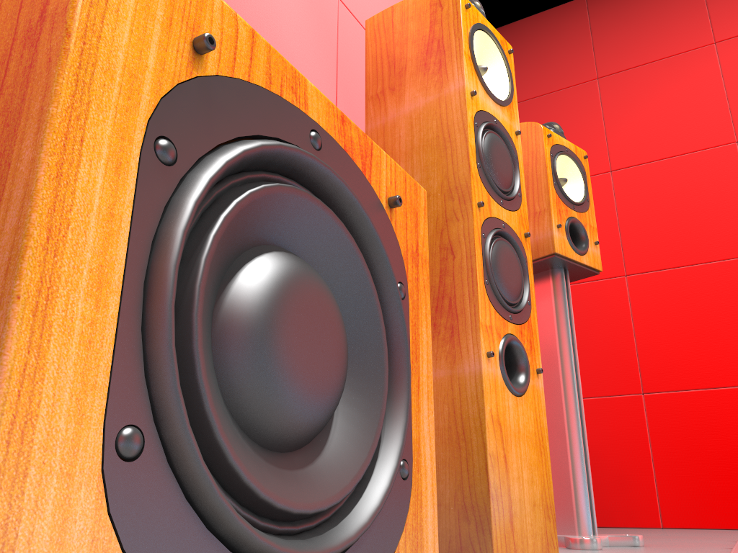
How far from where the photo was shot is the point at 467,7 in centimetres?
118

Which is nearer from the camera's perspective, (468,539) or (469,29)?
(468,539)

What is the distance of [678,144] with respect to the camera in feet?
9.07

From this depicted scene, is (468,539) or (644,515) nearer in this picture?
(468,539)

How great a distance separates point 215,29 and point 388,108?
90 cm

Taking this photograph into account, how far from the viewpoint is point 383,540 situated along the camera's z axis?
0.41 m

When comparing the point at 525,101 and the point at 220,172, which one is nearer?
the point at 220,172

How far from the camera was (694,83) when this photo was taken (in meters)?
2.81

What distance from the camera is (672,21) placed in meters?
2.94

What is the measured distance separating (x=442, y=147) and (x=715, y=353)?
188cm

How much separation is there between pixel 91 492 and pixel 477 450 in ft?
2.43

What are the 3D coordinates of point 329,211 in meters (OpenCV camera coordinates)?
(-0.03, -0.04, 0.42)

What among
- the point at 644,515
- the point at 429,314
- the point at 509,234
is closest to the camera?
the point at 429,314

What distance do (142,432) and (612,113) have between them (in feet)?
10.1

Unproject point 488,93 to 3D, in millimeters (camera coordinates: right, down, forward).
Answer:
(220, -335, 1171)

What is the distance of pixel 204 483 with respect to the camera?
0.92ft

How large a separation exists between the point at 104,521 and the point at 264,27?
1.45 meters

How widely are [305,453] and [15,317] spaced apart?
203 mm

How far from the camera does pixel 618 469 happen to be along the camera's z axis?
8.24 feet

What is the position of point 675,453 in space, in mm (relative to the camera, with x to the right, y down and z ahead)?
(1164, 675, 2427)

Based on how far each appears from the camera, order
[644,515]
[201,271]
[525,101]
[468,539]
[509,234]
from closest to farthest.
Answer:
1. [201,271]
2. [468,539]
3. [509,234]
4. [644,515]
5. [525,101]

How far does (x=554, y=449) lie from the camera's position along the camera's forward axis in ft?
4.81

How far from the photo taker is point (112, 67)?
284 millimetres
